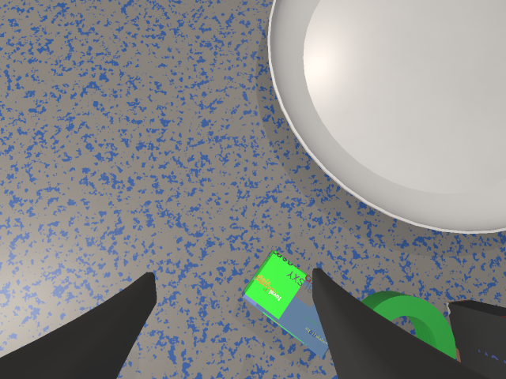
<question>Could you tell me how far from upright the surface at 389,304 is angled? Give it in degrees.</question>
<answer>89°</answer>
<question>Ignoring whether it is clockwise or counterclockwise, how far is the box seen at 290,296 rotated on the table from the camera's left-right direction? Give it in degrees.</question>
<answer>36°</answer>
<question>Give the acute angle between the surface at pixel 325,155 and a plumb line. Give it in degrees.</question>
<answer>63°</answer>
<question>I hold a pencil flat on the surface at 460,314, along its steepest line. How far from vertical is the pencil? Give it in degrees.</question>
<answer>0°</answer>
